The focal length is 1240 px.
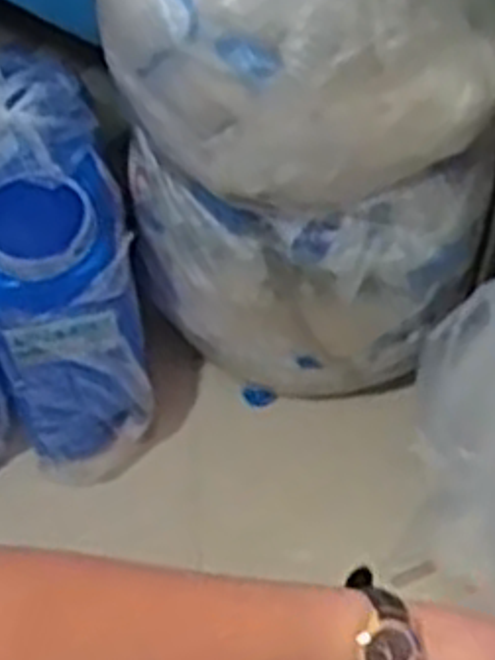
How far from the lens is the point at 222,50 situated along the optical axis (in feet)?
3.805

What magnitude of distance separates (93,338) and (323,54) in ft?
1.422

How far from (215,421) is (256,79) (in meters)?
0.636

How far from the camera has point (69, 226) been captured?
1353 millimetres

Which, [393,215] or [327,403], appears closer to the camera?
[393,215]

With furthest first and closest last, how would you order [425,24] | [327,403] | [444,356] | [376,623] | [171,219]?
[327,403] → [171,219] → [444,356] → [425,24] → [376,623]

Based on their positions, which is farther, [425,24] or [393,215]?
[393,215]

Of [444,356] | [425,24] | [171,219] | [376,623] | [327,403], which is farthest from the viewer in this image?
[327,403]

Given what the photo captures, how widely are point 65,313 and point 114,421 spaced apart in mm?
237

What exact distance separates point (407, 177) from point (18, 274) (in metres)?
0.426

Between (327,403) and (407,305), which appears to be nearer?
(407,305)

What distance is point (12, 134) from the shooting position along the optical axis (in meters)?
1.403

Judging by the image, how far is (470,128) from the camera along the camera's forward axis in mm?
1233

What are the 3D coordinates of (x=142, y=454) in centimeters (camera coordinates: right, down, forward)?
(-14.3, 17.0, 168.6)

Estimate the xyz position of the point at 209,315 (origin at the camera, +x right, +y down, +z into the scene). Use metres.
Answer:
(-0.048, -0.017, 1.557)

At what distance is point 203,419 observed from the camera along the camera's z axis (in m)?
1.718

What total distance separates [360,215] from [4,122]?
40.7 centimetres

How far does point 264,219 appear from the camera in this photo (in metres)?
1.311

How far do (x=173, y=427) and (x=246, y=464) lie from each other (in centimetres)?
14.7

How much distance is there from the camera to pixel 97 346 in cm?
143.2

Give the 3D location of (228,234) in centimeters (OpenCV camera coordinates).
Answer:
(-2.1, -10.3, 139.3)

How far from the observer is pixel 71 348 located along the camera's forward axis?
4.705 ft

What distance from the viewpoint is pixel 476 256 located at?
1382 millimetres
